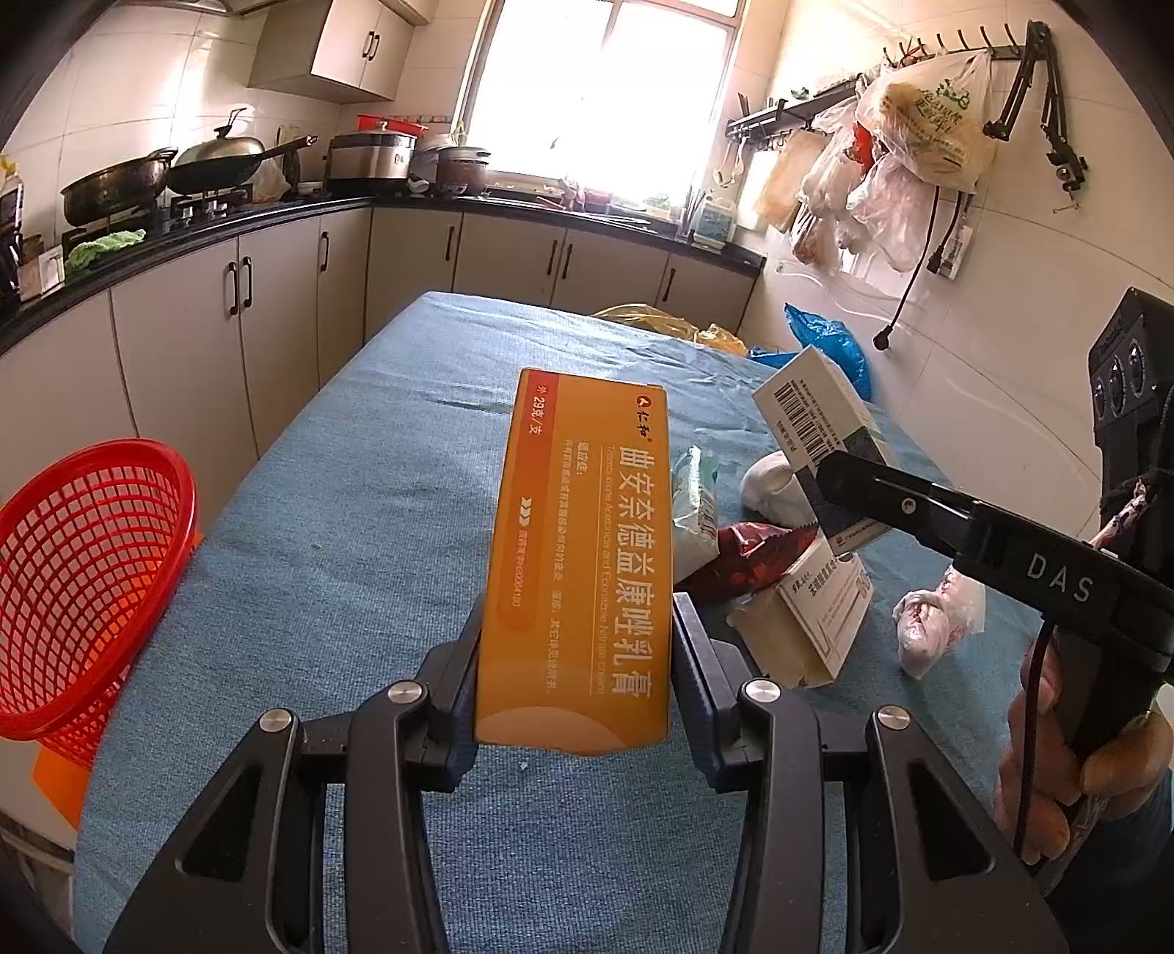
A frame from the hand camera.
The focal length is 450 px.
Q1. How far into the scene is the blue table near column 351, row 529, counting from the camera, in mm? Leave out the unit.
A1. 189

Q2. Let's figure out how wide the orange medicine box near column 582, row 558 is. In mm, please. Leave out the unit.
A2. 45

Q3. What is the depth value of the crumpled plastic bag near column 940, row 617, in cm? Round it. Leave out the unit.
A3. 18

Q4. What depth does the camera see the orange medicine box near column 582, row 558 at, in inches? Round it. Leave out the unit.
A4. 4

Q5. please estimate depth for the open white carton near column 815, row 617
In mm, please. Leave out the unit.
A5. 173

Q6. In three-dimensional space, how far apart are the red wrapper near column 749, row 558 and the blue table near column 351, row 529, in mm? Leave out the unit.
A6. 174

